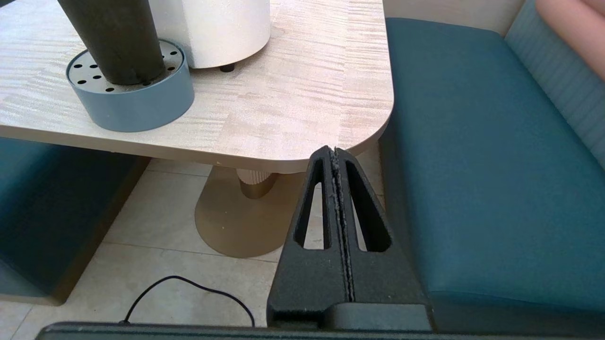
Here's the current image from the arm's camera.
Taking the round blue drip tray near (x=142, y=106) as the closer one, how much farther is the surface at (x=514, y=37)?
91.7 cm
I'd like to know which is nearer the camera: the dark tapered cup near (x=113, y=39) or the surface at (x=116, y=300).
The dark tapered cup near (x=113, y=39)
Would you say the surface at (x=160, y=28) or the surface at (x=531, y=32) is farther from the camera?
The surface at (x=531, y=32)
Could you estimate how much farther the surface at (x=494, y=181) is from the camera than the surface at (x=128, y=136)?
39.6 cm
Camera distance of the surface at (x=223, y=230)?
103.9 cm
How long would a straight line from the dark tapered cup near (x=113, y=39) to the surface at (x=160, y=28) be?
10.0 cm
